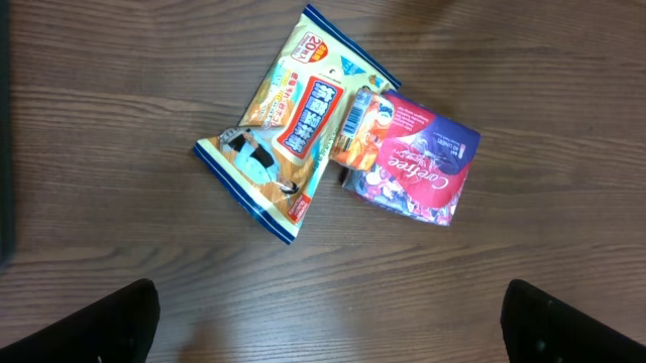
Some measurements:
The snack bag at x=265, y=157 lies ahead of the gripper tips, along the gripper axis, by 24.1 cm.
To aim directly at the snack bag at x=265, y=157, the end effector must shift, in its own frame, down.
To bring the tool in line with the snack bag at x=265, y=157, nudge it left.
